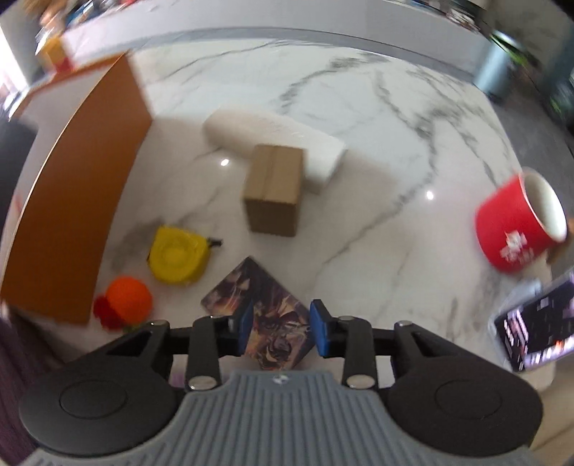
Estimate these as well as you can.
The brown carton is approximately 4.4 cm in width.
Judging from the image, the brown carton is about 8.0 cm long.
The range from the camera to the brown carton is 20.3 cm.
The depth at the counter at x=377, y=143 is 30.3 cm.
